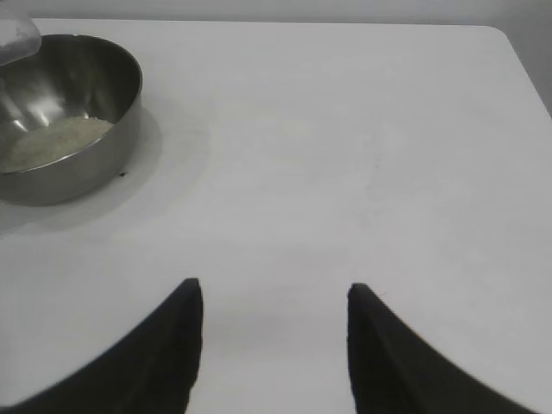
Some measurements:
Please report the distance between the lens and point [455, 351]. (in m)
0.336
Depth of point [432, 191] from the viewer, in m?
0.439
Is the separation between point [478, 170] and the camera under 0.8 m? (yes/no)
yes
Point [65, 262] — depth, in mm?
391
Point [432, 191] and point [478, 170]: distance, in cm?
5.9
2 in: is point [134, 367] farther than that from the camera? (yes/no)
yes
